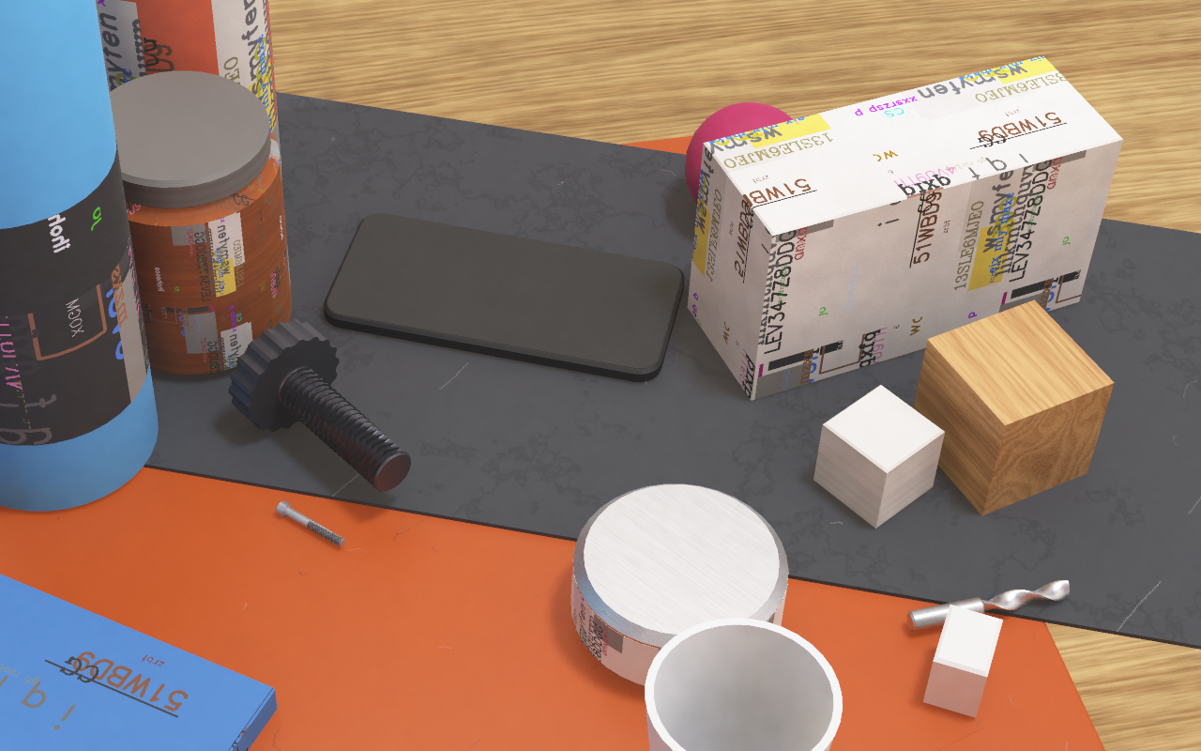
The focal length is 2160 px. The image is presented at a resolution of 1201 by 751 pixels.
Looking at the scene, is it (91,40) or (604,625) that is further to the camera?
(604,625)

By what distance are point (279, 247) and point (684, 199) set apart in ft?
0.714

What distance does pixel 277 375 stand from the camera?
35.85 inches

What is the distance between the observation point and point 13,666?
32.60 inches

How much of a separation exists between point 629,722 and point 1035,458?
0.210m

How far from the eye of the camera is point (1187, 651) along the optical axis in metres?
1.697

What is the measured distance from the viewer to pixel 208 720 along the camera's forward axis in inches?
32.06

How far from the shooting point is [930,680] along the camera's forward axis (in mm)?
838

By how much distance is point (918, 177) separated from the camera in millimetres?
920

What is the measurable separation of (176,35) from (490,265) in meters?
0.177

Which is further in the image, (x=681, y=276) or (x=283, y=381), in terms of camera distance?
(x=681, y=276)

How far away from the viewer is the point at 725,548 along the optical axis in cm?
85.3

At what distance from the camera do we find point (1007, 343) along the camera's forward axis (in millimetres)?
913

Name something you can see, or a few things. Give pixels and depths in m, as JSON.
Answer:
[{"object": "block", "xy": [1011, 406], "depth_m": 0.887}]

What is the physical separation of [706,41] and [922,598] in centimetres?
141.9

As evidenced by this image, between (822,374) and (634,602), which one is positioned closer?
(634,602)

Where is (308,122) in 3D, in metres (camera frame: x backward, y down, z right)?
(-1.086, -0.127, -0.147)

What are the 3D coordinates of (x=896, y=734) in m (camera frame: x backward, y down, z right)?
(-0.839, 0.139, 0.115)
